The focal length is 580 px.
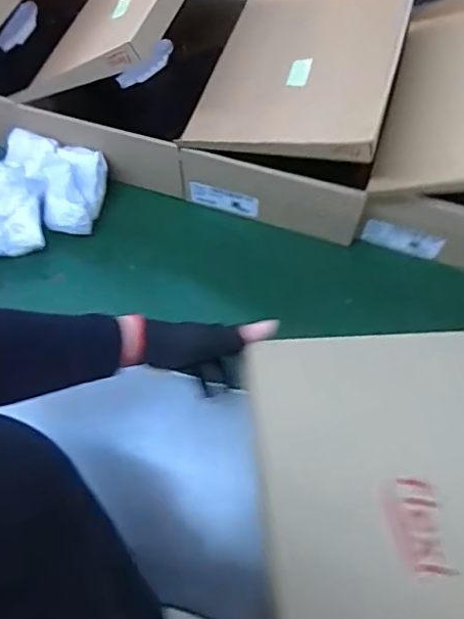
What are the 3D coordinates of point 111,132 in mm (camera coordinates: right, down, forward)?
(-165, -244, 766)

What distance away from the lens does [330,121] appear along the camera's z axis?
2.243ft

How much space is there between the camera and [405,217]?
769mm

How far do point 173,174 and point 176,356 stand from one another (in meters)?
0.32

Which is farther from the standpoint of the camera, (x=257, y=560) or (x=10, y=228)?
(x=10, y=228)

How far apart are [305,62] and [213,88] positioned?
0.13m

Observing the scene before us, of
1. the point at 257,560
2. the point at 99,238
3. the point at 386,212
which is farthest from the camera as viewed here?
the point at 99,238

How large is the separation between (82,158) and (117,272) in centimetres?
17.4

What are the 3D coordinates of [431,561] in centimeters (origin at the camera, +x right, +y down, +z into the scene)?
(16.1, 19.9, 53.4)

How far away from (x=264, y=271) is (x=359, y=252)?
134mm

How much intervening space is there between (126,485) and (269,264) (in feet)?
1.13

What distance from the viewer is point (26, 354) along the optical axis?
1.744ft

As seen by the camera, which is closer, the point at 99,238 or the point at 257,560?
the point at 257,560

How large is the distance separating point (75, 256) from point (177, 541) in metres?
0.40

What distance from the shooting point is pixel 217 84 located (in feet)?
2.59

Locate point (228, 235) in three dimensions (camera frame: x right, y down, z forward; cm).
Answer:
(-0.5, -10.9, 84.4)

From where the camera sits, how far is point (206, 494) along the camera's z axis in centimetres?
68.8

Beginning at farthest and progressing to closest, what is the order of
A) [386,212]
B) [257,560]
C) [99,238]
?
[99,238], [386,212], [257,560]

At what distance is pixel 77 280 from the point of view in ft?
2.74

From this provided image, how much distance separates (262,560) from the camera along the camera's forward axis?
65.8 centimetres

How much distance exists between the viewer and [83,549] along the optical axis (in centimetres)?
34.6

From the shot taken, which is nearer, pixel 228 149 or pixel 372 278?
pixel 228 149

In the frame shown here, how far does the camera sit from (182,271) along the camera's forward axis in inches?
33.10
